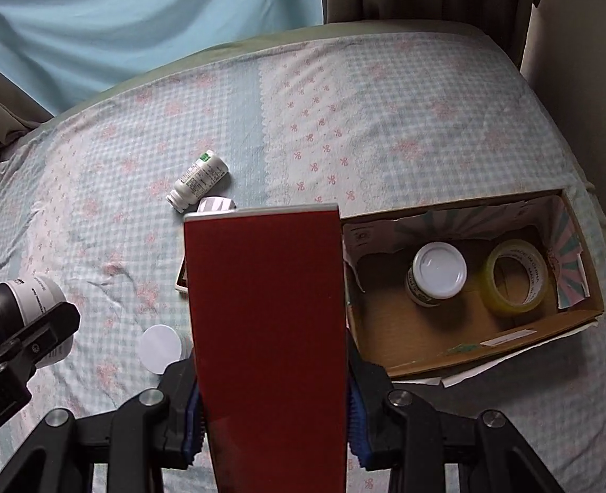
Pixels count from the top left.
Farther one, pixel <396, 295> or pixel <440, 150>?
Pixel <440, 150>
Pixel <502, 410>: how much farther than pixel <359, 382>? A rough figure will do. Write numbers in words.
Two hundred thirty-six millimetres
Depth estimate for pixel <388, 155>, please. A rough figure will do. Write numbers in words.
Four hundred eighty-nine millimetres
